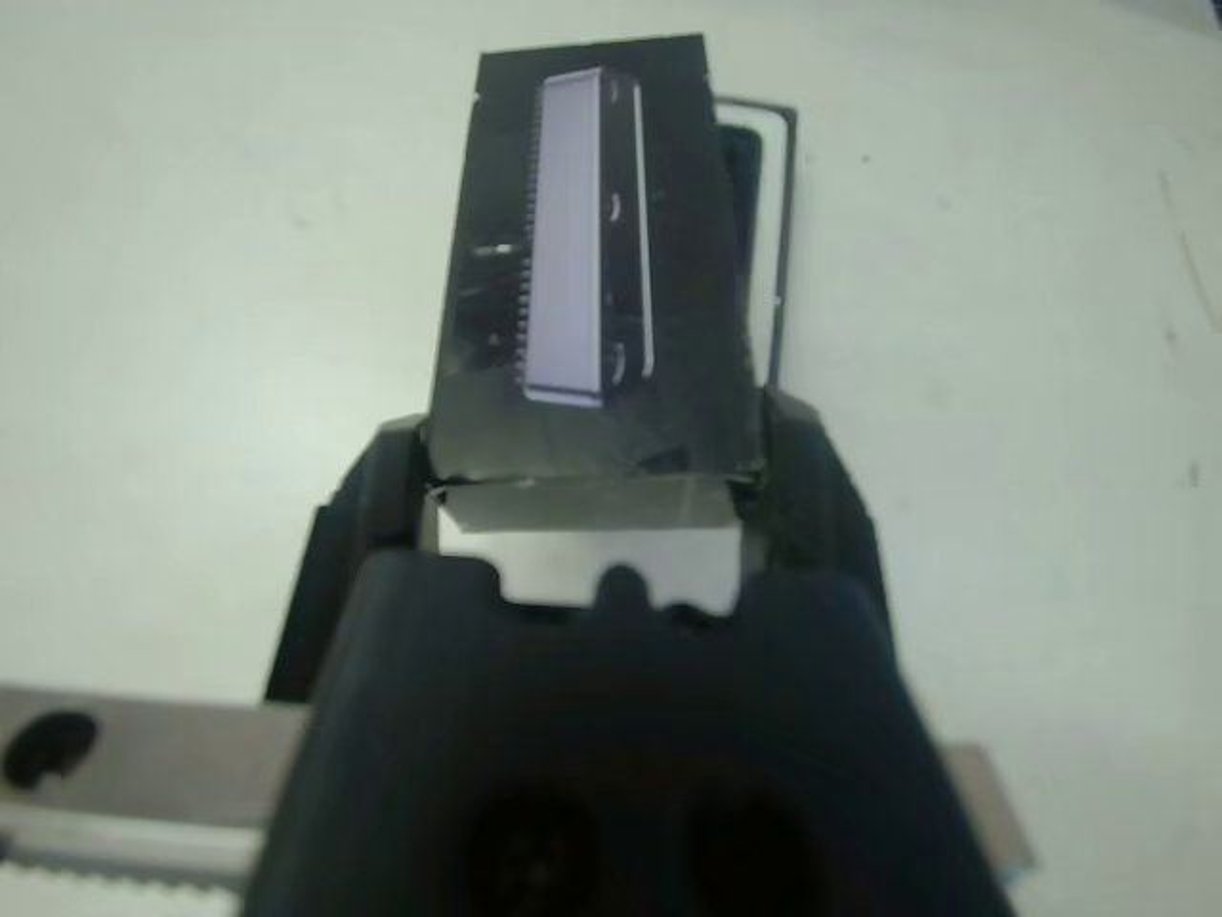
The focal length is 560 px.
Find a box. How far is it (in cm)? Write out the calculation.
Location: (596, 400)
Endpoints: (445, 302), (738, 277)
Apparent span = sqrt((738 - 445)^2 + (302 - 277)^2) = 294 px
True span: about 5.1 cm
Depth = focal length * true span / apparent span = 560 * 5.1 / 294 = 9.7 cm
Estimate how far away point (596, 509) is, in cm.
9.5
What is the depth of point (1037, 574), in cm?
15.5
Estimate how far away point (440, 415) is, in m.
0.092
